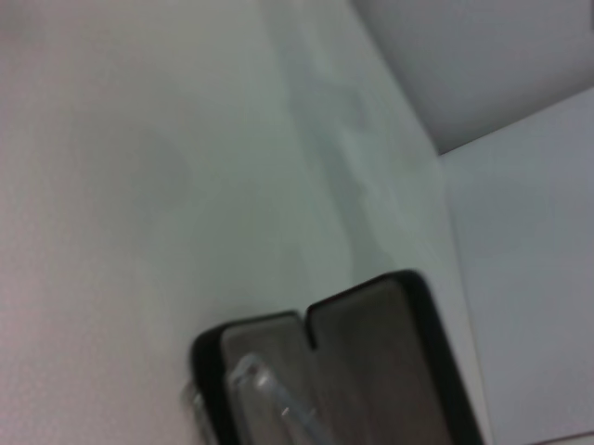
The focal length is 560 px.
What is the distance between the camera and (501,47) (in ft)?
1.892

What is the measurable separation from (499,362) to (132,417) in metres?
0.400

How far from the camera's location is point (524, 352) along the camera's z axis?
486mm

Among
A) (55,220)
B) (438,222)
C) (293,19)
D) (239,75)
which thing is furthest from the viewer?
(438,222)

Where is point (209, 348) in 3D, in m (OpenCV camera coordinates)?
(-0.032, 0.043, 0.194)

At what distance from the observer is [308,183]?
13.35 inches

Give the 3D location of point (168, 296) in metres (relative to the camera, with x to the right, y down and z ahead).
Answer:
(-0.048, 0.026, 0.201)

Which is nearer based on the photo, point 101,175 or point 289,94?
point 101,175

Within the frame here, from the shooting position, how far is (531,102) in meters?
0.618

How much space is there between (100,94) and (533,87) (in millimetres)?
522

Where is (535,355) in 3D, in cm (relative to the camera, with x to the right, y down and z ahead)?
(19.7, 11.1, 47.9)

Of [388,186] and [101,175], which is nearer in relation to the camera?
[101,175]

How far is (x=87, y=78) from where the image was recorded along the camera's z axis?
20.1cm

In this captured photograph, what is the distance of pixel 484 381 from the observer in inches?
19.59

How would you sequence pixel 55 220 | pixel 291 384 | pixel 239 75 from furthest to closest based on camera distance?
pixel 239 75, pixel 291 384, pixel 55 220

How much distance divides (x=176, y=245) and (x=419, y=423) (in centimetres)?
11.1

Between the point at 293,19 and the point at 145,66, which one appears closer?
the point at 145,66

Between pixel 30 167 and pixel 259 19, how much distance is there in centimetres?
22.5

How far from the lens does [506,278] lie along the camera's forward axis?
20.77 inches

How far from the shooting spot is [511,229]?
547mm

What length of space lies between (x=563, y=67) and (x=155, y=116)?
501mm

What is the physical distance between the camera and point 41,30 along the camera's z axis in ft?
0.619

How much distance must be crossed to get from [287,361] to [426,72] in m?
0.461
